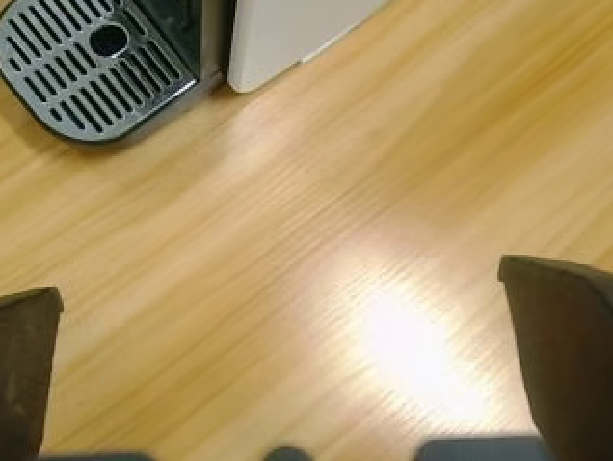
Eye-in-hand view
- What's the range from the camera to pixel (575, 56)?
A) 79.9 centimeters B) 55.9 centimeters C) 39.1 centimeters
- C
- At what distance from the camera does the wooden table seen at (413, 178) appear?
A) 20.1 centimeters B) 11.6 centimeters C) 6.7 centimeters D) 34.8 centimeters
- D
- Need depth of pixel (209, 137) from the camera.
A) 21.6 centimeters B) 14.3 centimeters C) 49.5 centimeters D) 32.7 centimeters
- D
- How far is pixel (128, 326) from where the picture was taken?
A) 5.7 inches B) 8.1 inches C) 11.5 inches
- C
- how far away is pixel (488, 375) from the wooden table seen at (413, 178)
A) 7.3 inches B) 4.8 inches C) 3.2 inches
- B
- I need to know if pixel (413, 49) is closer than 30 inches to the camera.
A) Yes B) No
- A
